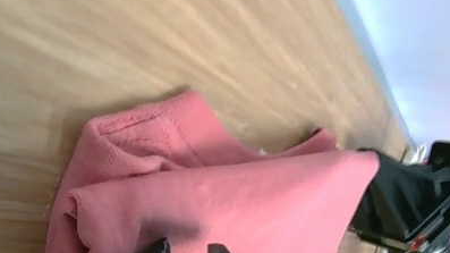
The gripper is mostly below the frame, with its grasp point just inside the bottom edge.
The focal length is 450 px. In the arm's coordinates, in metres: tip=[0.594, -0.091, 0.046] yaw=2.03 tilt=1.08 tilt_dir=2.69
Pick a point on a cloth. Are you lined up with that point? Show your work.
Cloth: pixel (155, 171)
Spot straight below the gripper: (167, 242)
Gap right in the image ≈ 0.004 m
Gap up in the image ≈ 0.024 m
Image right, in the arm's axes = (cos(yaw), sin(yaw)) = (cos(2.03), sin(2.03)) = (-0.443, 0.896)
Image up, in the arm's axes = (-sin(yaw), cos(yaw)) = (-0.896, -0.443)
Move = gap right × image right + gap up × image up = 0.004 × (-0.443, 0.896) + 0.024 × (-0.896, -0.443) = (-0.023, -0.007) m
Goal = tip + move = (0.594, -0.091) + (-0.023, -0.007) = (0.571, -0.098) m
Length of the move = √((-0.023)² + (-0.007)²) = 0.024 m
Lined up (within 0.02 m)? 0.024 ≥ 0.02, so no
